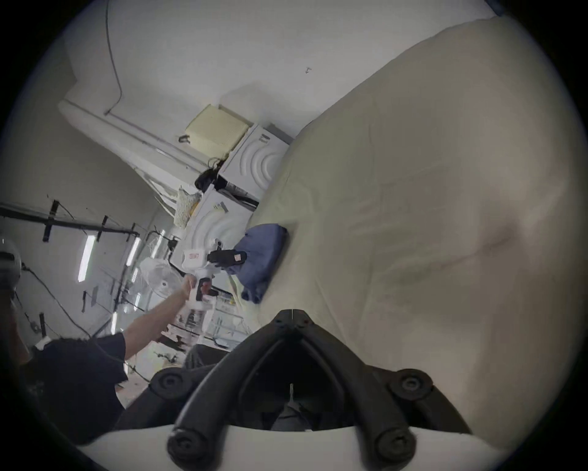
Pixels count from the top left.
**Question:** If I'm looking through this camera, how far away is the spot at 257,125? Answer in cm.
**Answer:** 118.1cm

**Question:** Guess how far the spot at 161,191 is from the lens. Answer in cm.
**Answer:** 239.6cm

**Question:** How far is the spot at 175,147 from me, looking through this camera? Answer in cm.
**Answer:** 157.0cm

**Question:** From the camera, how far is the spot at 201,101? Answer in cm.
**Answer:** 118.4cm

